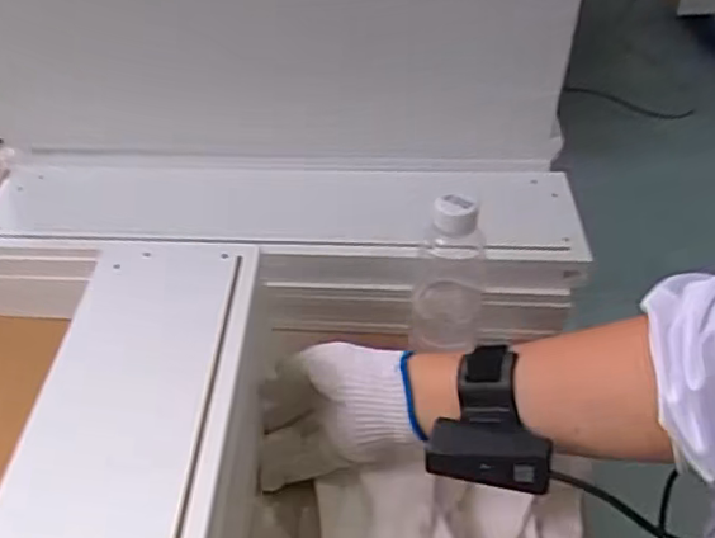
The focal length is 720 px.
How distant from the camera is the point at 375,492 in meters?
0.545

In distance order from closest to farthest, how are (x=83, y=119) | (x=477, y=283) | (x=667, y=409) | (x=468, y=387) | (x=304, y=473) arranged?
(x=667, y=409) → (x=468, y=387) → (x=304, y=473) → (x=477, y=283) → (x=83, y=119)

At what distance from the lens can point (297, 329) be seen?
72.3 cm

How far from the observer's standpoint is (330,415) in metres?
0.537

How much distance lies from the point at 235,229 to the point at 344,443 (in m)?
0.343

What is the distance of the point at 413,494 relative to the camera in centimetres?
52.5

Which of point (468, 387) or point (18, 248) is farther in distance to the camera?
point (18, 248)

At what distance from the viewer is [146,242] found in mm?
665

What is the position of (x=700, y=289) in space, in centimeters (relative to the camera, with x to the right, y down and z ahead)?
(18.2, 1.1, 41.8)

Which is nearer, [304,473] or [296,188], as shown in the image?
[304,473]

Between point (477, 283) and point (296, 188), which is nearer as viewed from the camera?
point (477, 283)

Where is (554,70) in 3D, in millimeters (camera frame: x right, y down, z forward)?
(174, -179, 683)

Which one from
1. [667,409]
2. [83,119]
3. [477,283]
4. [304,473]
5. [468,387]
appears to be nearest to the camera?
[667,409]

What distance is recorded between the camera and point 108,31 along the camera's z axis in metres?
0.697

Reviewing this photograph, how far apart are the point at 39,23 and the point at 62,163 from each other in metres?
0.149

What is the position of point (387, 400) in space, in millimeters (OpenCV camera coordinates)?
(19, 91, 510)

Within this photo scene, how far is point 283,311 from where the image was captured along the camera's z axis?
0.708m

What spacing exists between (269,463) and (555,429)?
0.773 ft

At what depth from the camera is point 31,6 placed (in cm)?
66.4

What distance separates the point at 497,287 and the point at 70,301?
1.363ft

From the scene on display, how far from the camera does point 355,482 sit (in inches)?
22.11

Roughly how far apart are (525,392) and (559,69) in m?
0.344

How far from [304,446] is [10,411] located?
0.345m
